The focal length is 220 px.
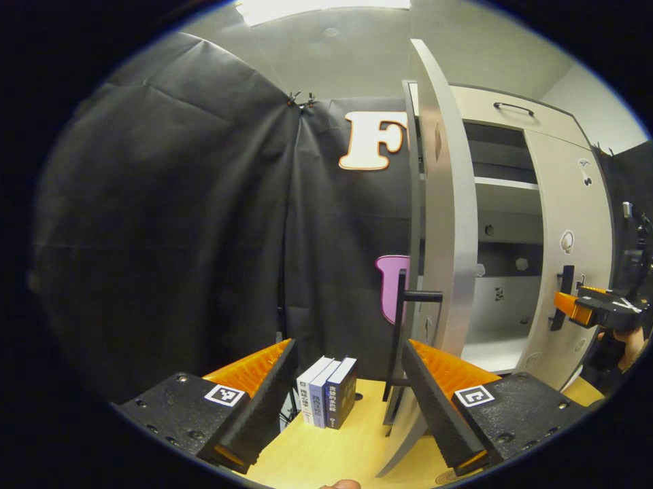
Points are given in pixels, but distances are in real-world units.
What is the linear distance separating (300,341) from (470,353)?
55.6cm

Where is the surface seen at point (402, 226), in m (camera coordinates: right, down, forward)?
(0.235, -0.065, 0.644)

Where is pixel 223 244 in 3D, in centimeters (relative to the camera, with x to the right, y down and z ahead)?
(-24.9, 0.0, 48.3)

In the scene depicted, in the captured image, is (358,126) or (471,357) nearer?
(471,357)

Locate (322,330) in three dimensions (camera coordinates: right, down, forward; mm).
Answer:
(-22, 355, 736)

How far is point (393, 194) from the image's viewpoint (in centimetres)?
64.8

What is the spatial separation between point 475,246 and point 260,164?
1.996 ft

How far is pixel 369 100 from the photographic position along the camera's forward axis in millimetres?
669

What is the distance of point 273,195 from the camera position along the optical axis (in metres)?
0.641

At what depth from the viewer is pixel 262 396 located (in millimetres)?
72

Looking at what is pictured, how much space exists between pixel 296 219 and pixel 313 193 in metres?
0.116

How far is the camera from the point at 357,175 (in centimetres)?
68.8

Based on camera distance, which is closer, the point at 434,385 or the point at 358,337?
the point at 434,385

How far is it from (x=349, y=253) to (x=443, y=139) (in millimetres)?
595

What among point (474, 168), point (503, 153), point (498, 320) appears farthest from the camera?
point (474, 168)

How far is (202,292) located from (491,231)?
78.5 cm

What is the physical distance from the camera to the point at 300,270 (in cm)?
70.7

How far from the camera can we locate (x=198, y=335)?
39.7 centimetres

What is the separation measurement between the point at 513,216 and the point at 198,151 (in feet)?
2.846

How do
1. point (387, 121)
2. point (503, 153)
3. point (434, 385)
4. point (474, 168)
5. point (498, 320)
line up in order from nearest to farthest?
point (434, 385) < point (503, 153) < point (498, 320) < point (474, 168) < point (387, 121)

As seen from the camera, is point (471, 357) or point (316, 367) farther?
point (316, 367)

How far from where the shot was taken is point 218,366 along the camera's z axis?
1.429ft

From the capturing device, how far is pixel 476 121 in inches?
12.03
